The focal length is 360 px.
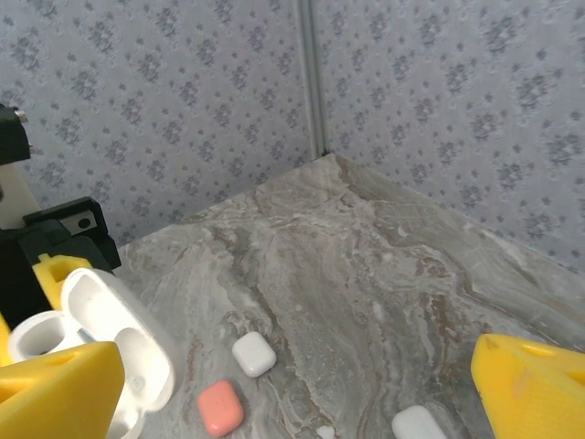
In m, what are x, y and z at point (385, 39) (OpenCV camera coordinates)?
(0.166, -0.327, 0.644)

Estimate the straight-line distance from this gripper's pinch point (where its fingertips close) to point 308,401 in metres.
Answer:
0.368

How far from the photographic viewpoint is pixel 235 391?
17.18 inches

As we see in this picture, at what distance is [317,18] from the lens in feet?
2.541

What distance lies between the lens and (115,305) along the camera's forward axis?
0.402 feet

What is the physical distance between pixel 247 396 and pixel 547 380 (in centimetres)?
42.1

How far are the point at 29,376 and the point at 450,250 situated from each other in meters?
0.594

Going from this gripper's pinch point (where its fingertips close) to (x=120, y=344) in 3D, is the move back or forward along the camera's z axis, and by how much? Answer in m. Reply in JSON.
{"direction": "forward", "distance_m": 0.026}

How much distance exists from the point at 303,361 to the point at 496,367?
0.402 meters

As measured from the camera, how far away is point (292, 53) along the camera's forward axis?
0.812 metres

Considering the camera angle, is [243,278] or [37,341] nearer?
[37,341]

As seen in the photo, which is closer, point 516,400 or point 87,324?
point 516,400

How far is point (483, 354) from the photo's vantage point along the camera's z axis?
0.090 m

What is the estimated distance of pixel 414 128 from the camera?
67.4cm

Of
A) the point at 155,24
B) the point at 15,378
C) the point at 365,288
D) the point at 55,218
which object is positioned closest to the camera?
the point at 15,378

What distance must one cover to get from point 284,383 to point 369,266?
0.752 feet

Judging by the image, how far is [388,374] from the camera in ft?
1.405

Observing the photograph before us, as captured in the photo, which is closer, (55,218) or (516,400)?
(516,400)

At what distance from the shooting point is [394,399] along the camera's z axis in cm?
40.4

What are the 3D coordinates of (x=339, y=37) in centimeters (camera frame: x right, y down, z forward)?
(9.6, -38.2, 74.2)

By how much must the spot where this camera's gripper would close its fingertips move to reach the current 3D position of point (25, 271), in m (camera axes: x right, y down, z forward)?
(-0.129, -0.011, 0.075)

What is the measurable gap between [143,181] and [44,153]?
0.181 meters

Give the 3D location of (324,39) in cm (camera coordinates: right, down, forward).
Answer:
(6.9, -39.7, 78.3)

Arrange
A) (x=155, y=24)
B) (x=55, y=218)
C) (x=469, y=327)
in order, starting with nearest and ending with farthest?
(x=55, y=218), (x=469, y=327), (x=155, y=24)

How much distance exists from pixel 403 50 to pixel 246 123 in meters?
0.372

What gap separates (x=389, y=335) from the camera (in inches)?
18.50

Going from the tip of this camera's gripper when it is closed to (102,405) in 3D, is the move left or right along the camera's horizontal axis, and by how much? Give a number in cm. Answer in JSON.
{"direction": "left", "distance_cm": 4.7}
